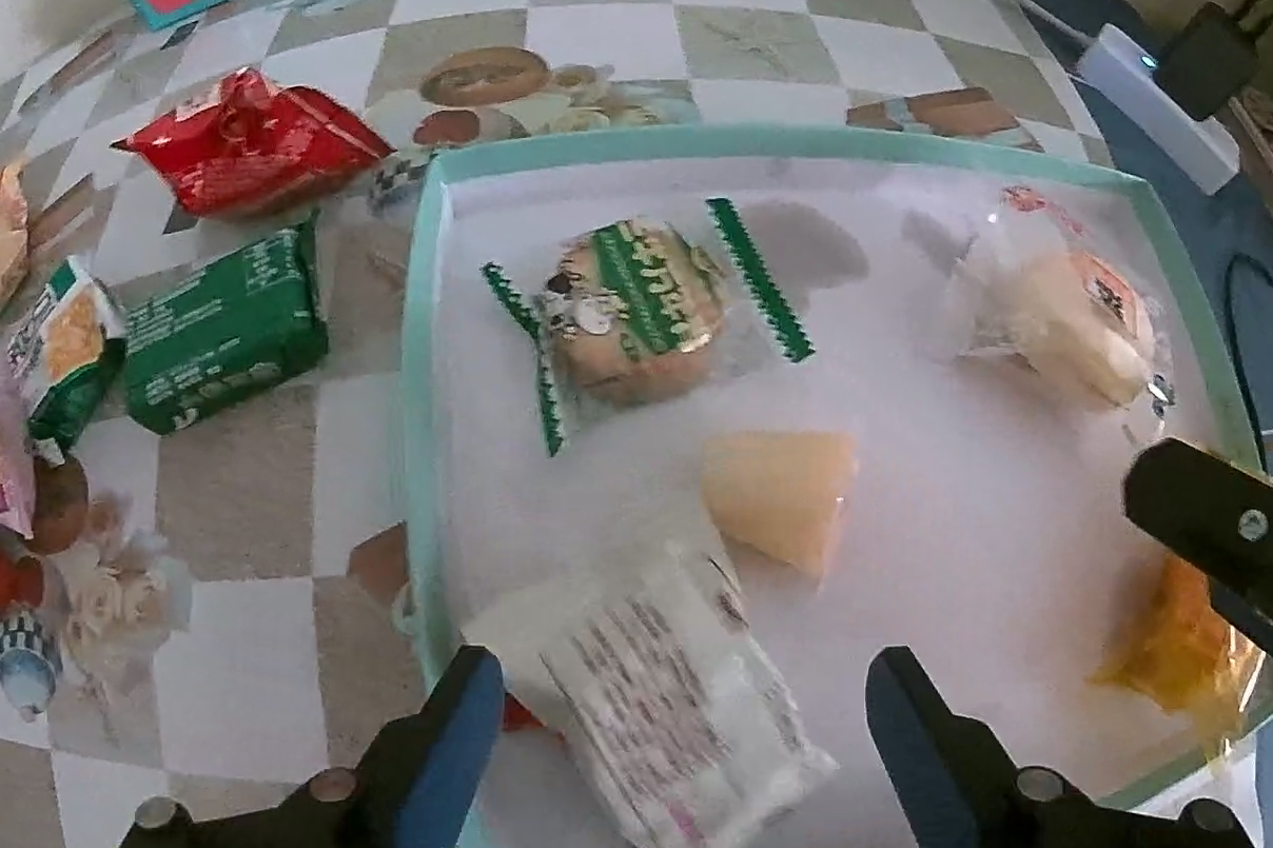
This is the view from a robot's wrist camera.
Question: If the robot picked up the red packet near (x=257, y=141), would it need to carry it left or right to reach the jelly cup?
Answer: Right.

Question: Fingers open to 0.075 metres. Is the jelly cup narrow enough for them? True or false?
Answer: True.

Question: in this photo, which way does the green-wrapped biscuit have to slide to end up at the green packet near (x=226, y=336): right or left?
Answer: Left.

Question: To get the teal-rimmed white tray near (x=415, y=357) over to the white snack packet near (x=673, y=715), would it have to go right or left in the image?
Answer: Right.

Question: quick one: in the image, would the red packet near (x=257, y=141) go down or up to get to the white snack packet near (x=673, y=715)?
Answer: Down.

